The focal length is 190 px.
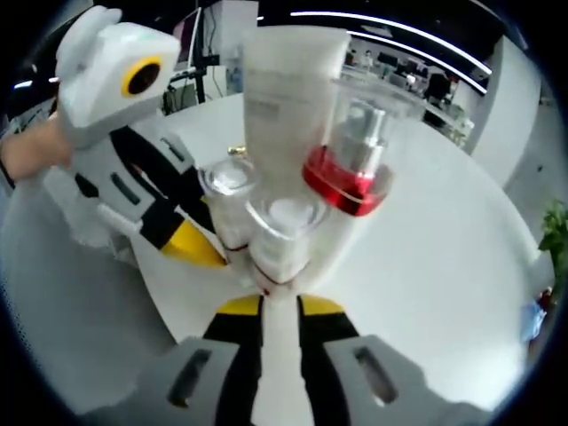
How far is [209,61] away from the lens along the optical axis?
2.89 meters

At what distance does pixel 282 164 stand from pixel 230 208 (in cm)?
3.8

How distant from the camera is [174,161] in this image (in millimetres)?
120

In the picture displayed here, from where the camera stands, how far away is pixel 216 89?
1.66 meters

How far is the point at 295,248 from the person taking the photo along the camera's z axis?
0.250 feet

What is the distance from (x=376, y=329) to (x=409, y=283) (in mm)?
71

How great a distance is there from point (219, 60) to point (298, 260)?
457.6 cm

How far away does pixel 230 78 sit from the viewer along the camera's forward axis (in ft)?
9.47

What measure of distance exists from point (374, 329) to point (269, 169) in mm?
172

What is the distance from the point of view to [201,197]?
13.3 centimetres

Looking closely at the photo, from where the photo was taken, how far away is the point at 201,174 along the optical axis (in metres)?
0.09

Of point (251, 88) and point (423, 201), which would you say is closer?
point (251, 88)

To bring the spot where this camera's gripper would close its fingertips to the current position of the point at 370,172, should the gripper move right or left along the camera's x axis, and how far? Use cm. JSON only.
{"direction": "right", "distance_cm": 2.5}

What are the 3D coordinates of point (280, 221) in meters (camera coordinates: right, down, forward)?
(0.000, 0.004, 0.071)

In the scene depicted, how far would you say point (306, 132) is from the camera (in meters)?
0.08

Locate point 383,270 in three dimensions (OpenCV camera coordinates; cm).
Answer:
(11.4, 6.5, 18.0)

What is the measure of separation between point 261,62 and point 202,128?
0.38 meters

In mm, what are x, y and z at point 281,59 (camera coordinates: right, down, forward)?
(0, -71, 64)

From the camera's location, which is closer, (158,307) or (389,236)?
(158,307)

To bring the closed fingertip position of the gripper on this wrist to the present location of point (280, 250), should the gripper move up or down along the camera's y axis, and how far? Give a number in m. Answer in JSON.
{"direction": "up", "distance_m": 0.039}

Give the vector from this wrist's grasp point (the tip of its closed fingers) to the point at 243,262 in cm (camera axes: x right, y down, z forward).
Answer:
(-3.6, -2.3, -1.1)

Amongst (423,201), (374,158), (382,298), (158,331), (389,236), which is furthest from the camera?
(423,201)

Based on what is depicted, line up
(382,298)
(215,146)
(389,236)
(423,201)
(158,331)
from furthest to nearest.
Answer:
1. (215,146)
2. (423,201)
3. (389,236)
4. (382,298)
5. (158,331)

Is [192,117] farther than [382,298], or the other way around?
[192,117]

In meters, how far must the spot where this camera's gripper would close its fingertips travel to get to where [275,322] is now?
0.05

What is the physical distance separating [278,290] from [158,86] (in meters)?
0.15

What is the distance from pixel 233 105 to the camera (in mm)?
501
